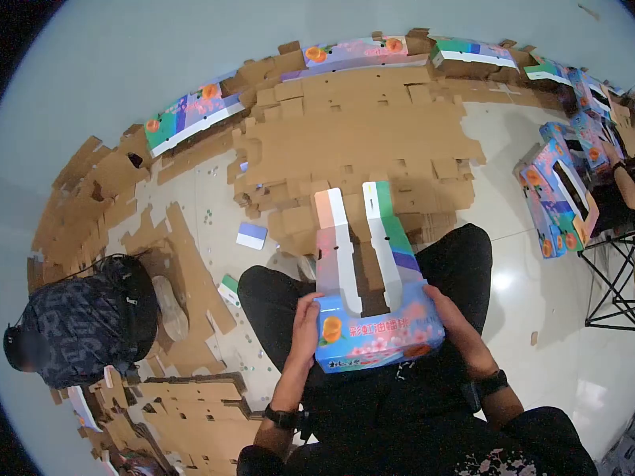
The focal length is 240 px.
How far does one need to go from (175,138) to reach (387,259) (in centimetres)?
93.4

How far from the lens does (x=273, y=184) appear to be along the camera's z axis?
0.794m

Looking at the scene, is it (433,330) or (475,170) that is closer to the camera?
(433,330)

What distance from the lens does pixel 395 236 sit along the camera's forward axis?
63.0 cm

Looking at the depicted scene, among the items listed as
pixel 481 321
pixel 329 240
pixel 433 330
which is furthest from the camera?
pixel 329 240

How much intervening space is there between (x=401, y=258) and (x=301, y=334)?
301 mm

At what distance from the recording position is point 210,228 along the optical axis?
915 millimetres

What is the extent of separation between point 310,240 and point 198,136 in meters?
0.801

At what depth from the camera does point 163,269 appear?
895 mm

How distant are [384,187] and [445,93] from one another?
533 mm

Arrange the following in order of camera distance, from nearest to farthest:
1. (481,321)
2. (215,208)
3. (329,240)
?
1. (481,321)
2. (329,240)
3. (215,208)

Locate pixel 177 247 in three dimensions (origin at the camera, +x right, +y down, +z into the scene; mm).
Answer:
(-605, 31, 924)

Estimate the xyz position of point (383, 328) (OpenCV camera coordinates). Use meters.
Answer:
(0.121, 0.169, 0.423)

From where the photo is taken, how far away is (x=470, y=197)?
0.745 metres

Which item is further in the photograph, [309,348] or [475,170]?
[475,170]

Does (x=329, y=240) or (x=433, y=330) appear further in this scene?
(x=329, y=240)

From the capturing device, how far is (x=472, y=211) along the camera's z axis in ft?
2.386

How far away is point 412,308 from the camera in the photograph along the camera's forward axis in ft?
1.424

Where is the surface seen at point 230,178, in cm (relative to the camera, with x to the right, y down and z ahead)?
(-35.7, -24.4, 93.7)

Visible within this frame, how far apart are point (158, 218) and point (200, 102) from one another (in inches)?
21.60

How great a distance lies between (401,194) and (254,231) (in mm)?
529

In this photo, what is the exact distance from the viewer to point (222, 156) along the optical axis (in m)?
0.960

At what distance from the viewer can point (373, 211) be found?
692 millimetres
